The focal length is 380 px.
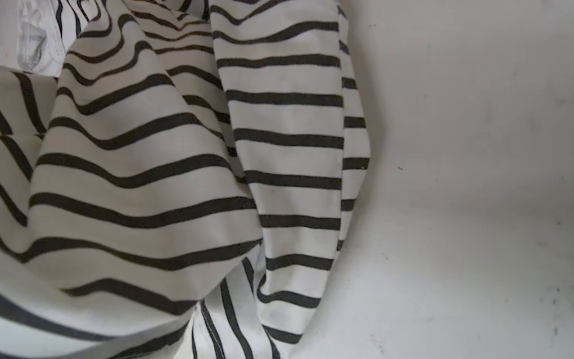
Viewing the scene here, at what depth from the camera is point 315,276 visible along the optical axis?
180 millimetres

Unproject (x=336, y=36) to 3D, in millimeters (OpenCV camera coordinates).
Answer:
(22, -62, 189)

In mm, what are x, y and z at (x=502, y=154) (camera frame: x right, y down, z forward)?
(95, -9, 180)

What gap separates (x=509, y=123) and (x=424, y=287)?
3.07 inches

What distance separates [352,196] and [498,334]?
84 millimetres

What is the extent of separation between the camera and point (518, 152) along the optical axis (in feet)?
0.58

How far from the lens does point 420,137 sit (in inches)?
7.70

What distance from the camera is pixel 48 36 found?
33.2 centimetres

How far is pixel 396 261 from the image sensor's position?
19.0cm

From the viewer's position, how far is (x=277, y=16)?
200 mm

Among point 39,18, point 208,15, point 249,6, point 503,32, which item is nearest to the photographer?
point 503,32

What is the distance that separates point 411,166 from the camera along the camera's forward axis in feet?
0.64

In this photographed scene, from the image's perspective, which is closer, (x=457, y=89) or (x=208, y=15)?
(x=457, y=89)

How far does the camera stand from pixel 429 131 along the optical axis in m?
0.19

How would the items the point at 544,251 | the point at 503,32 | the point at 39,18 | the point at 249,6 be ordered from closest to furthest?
the point at 544,251
the point at 503,32
the point at 249,6
the point at 39,18

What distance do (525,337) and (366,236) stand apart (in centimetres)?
7.7

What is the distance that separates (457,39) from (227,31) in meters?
0.11

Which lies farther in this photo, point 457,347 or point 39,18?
point 39,18

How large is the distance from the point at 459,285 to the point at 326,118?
9.4cm

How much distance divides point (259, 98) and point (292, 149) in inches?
1.11

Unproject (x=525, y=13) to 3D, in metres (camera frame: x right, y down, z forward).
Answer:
(0.105, -0.068, 0.187)

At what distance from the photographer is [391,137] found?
0.659 feet
